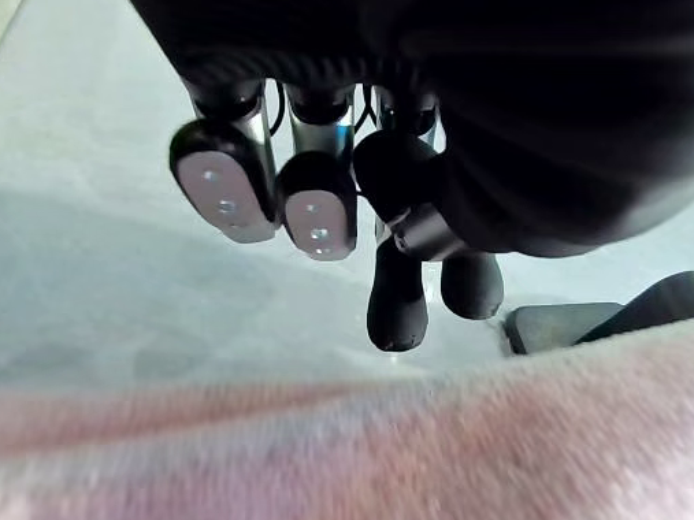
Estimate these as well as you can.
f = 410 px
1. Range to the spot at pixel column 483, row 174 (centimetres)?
about 6.5 centimetres
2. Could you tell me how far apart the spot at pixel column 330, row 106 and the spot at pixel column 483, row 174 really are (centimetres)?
about 5.0 centimetres
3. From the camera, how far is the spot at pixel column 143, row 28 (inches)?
about 8.9 inches
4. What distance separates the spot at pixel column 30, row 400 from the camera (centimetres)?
about 13.0 centimetres
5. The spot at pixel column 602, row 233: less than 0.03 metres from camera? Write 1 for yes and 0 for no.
0
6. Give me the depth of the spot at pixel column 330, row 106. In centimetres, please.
about 10.0 centimetres
